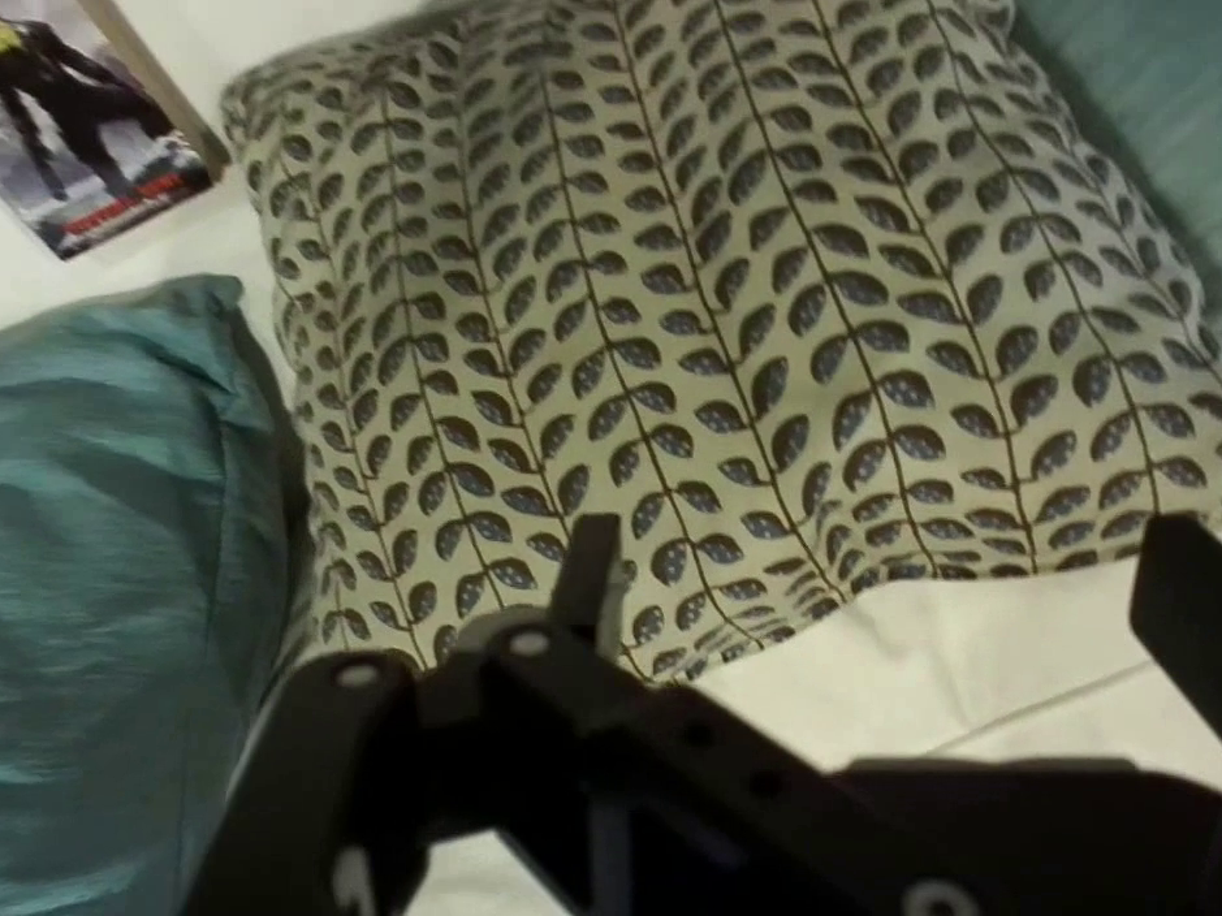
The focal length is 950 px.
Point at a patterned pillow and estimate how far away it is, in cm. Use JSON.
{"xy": [735, 282], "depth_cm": 36.1}
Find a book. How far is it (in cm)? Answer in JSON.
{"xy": [13, 55], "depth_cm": 49.6}
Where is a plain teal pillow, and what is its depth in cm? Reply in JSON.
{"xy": [70, 536], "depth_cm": 51.4}
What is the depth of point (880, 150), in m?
0.365
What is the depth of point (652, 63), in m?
0.418
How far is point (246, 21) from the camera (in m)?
0.523
